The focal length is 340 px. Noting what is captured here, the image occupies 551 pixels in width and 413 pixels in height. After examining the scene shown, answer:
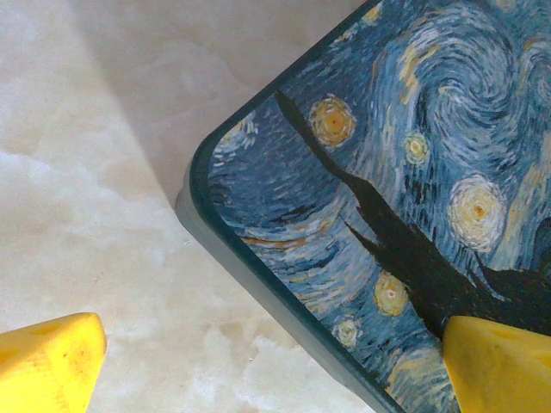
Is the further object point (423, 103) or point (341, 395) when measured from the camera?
point (341, 395)

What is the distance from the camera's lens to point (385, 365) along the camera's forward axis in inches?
3.35

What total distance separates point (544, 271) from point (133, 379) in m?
0.152

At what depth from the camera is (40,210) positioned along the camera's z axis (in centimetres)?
12.6

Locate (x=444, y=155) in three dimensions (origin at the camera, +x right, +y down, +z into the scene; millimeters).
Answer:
(51, -16, 98)

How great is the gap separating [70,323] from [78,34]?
115 mm

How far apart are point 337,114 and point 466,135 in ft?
0.148

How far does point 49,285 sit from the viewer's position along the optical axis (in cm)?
12.5

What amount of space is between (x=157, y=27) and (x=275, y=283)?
0.421 ft

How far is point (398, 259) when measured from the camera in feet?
0.292

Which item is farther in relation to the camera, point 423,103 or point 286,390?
point 286,390

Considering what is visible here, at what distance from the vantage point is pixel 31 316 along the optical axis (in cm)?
12.3

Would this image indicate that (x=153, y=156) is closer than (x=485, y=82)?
No

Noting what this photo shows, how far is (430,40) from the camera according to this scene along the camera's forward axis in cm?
9.8

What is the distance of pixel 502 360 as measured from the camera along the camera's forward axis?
0.235 feet

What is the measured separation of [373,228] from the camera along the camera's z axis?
0.087 m

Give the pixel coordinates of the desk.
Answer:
[103, 172]

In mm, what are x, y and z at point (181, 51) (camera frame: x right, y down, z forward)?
(-39, -70, 149)
